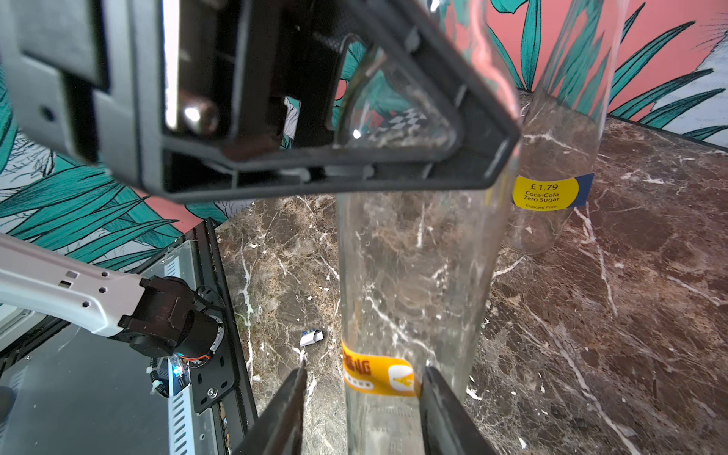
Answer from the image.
[request] From the jaws, how far left or right is the bottle near column 567, row 109?
[reply] right 16.8 cm
[request] how much distance between gripper fingers and the yellow label near column 539, row 196
[reply] 26.4 cm
[request] By how much should the gripper move forward to bring its tips level with the bottle near column 567, row 109?
[reply] 16.9 cm
[request] Camera frame question: should the TCP go up or down to point at the bottle near column 567, row 109?
[reply] up
